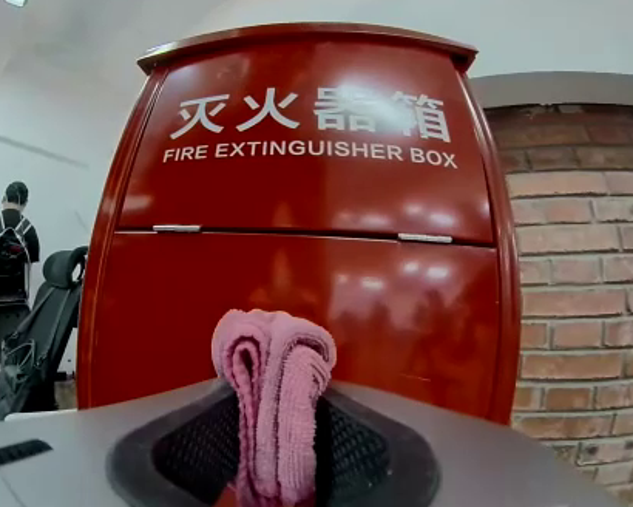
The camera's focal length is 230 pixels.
Find the depth of the spot at (152, 300). 5.1 in
Give me the depth of the spot at (426, 204). 5.9 in
the spot at (71, 317) or the spot at (167, 90) nearer to camera The spot at (167, 90)
Compute the depth of the spot at (181, 314) in camera coordinates. 5.1 in
Compute the depth of the spot at (470, 173) in camera coordinates. 6.2 in
What's the straight distance from the spot at (476, 288) over to the spot at (470, 173)? 3.2 in
How far is the spot at (181, 314) from the spot at (167, 90)? 8.2 in
Give me the depth of the spot at (476, 288). 5.6 in
